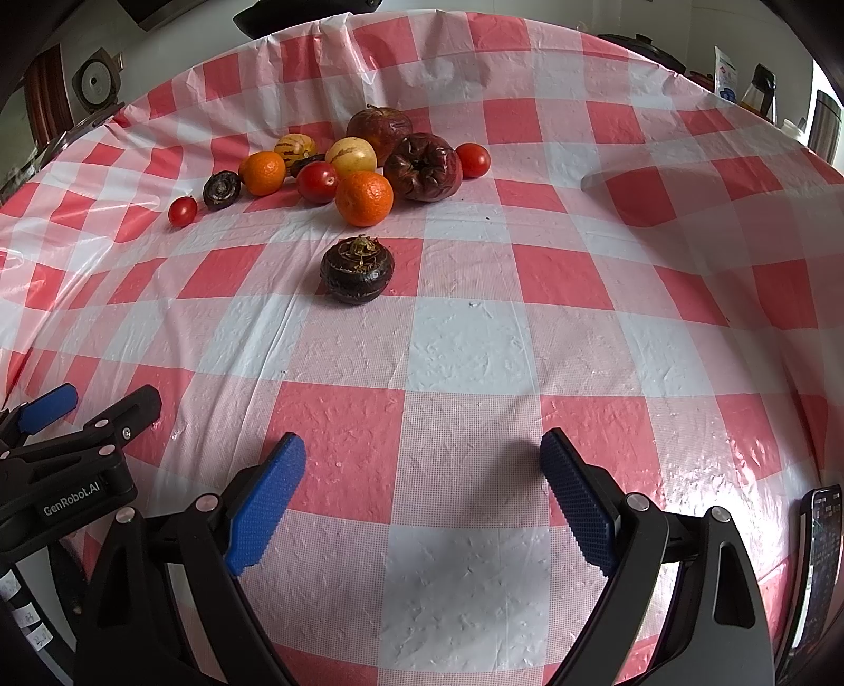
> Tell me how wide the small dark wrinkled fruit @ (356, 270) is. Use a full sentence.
The width of the small dark wrinkled fruit @ (356, 270) is 3.7 cm.
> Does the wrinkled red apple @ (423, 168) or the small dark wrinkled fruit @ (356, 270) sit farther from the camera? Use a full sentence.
Of the pair the wrinkled red apple @ (423, 168) and the small dark wrinkled fruit @ (356, 270), the one farther out is the wrinkled red apple.
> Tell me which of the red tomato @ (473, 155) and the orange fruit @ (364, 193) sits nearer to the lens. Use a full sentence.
Out of the red tomato @ (473, 155) and the orange fruit @ (364, 193), closest to the camera is the orange fruit.
